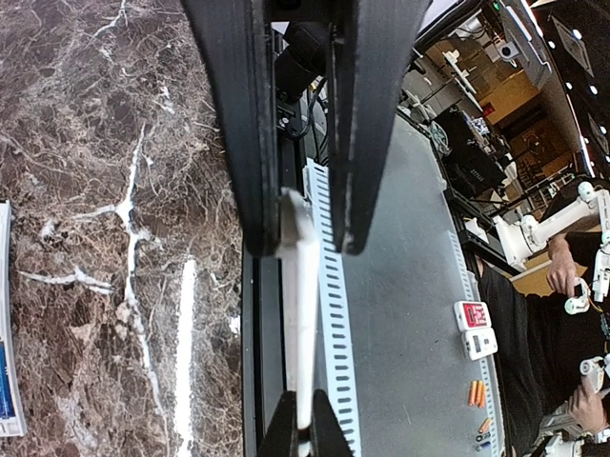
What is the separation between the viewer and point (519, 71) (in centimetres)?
341.8

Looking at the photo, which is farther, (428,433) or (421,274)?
(421,274)

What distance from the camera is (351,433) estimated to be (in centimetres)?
27.1

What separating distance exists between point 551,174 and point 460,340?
4558mm

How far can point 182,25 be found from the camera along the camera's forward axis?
0.399m

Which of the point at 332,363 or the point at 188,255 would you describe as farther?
the point at 332,363

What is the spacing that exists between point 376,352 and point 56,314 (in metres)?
0.311

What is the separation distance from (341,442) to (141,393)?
182mm

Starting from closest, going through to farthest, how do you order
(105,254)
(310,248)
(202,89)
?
1. (310,248)
2. (105,254)
3. (202,89)

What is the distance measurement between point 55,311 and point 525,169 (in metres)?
5.016

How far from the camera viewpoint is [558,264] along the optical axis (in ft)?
2.109

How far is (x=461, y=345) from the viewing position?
1.544 ft

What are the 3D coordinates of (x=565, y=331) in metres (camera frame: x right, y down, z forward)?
(0.718, 0.272, 0.639)

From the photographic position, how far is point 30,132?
206 millimetres

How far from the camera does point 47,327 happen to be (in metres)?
0.166

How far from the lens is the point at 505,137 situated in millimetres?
3862

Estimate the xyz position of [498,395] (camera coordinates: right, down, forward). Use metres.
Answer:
(0.385, 0.317, 0.488)

